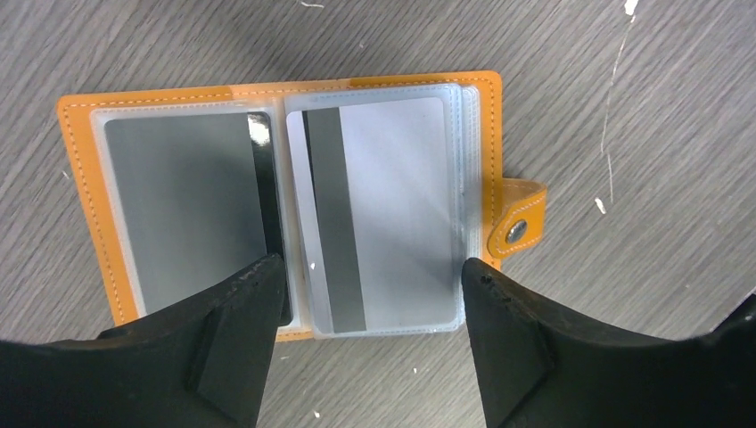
- Approach-axis distance from fingertips to the card holder at pixel x=332, y=173, please. Answer in centimeters.
- about 1.7 cm
- Where does the card holder at pixel x=332, y=173 sit laterally compared with the fingertips? Answer in centimeters.
- 1.4 cm to the left
